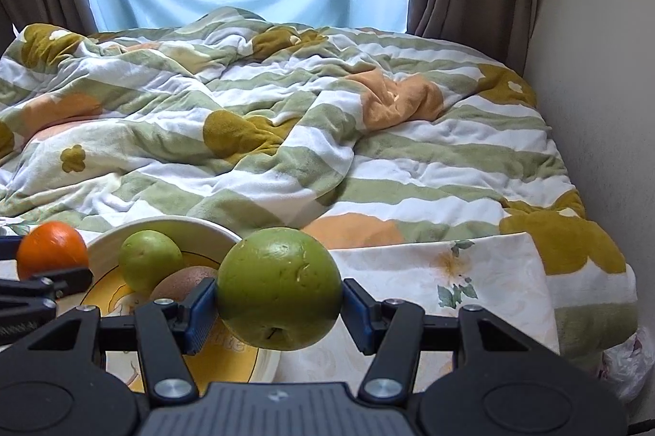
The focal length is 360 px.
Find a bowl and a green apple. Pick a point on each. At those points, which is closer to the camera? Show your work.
Bowl: at (224, 358), depth ≈ 23.2 cm
Green apple: at (278, 285), depth ≈ 11.5 cm
Comparison: 11.5 < 23.2
Closer: green apple
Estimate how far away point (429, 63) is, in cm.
85.1
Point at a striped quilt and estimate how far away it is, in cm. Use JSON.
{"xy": [358, 138], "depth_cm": 66.6}
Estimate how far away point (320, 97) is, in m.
0.679
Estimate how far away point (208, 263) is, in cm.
28.4
